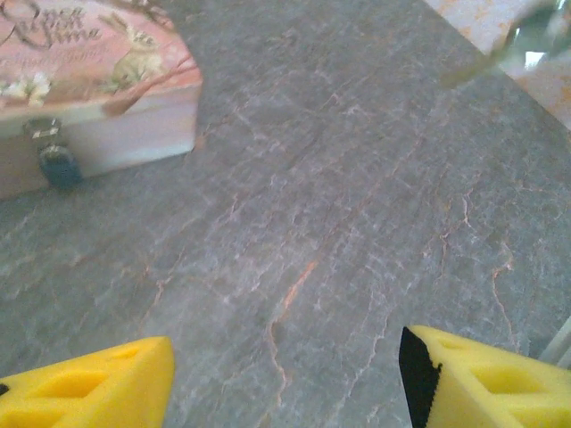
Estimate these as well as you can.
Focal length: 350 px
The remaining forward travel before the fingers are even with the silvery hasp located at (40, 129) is 17 cm.
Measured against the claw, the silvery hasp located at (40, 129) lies left.
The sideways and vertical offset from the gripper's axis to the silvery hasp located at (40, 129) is 17 cm left and 2 cm up.
